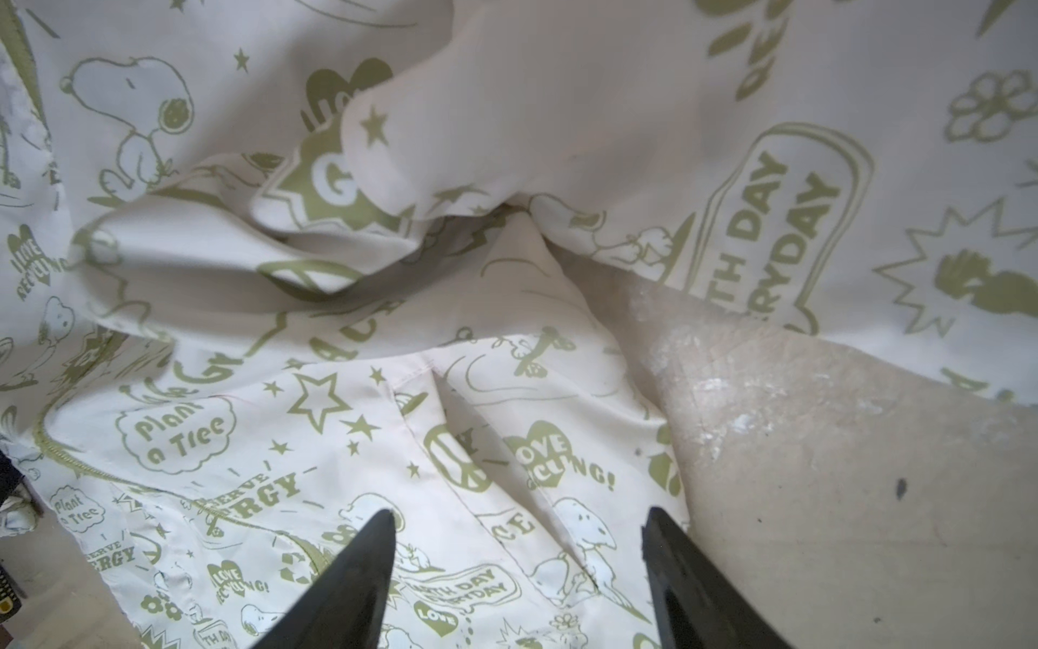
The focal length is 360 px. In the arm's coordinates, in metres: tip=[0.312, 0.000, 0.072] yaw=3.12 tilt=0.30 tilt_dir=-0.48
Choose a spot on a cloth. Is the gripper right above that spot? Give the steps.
Cloth: at (322, 165)
Spot straight below the gripper: (555, 414)
Offset right in the image ≈ -0.042 m
Offset up in the image ≈ 0.083 m
Image right, in the arm's axes = (cos(yaw), sin(yaw)) = (cos(3.12), sin(3.12)) = (-1.000, 0.022)
Image up, in the arm's axes = (-sin(yaw), cos(yaw)) = (-0.022, -1.000)
Move = offset right × image right + offset up × image up = -0.042 × (-1.000, 0.022) + 0.083 × (-0.022, -1.000) = (0.040, -0.084) m
Target = tip + move = (0.312, 0.000) + (0.040, -0.084) = (0.352, -0.084) m
Length of the move = √(0.040² + (-0.084)²) = 0.093 m
Lined up (within 0.02 m)? 0.093 ≥ 0.02, so no
